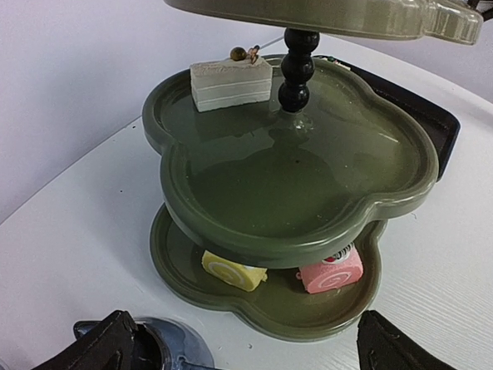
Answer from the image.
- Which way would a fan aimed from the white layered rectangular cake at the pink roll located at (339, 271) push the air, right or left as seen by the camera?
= right
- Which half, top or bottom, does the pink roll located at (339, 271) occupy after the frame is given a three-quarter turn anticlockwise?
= bottom
